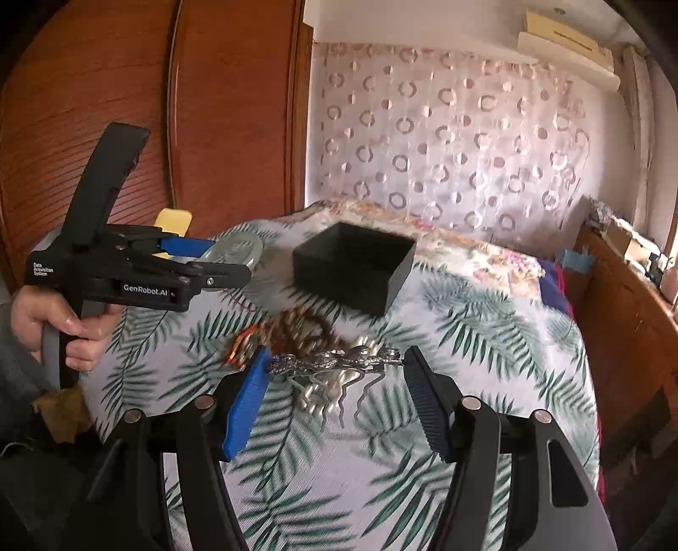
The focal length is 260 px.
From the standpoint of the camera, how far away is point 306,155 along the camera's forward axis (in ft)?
7.289

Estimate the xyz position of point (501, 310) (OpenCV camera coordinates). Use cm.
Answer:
(23.3, 3.5, 31.9)

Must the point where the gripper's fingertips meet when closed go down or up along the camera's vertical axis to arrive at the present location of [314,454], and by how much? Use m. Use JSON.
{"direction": "down", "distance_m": 0.091}

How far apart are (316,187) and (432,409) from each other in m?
2.505

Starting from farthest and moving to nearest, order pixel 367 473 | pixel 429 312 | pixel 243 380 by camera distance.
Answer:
pixel 429 312
pixel 367 473
pixel 243 380

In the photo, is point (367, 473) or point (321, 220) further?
point (321, 220)

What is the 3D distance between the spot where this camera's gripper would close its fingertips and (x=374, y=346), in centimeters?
14.1

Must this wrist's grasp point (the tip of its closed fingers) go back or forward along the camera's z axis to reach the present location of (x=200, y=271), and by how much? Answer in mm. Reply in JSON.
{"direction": "forward", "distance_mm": 19}

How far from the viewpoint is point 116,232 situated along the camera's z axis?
0.150 meters

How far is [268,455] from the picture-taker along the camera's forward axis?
16.3 cm

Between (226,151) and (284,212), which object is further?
(284,212)

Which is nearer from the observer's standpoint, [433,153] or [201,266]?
[201,266]

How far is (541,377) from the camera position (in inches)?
8.55

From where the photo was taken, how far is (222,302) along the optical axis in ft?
1.032

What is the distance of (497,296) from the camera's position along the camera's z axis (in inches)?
13.68

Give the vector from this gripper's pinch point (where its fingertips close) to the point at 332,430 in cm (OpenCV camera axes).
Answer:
(-0.5, 7.9, 5.7)

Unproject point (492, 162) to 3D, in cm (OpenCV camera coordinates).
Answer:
(116.1, -92.7, 154.8)

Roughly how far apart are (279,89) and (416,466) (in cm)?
146.6

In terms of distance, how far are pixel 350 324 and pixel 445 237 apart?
46.70 inches

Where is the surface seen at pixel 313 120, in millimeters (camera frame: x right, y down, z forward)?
(-220, -1508, 2030)

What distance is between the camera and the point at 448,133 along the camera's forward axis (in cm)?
160.3

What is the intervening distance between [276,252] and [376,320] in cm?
22.3

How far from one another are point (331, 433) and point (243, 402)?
135 mm

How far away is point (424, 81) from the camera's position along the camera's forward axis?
1.459 m

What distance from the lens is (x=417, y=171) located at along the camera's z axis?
73.89 inches

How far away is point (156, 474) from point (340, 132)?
2388 mm

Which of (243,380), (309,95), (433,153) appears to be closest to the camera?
(243,380)
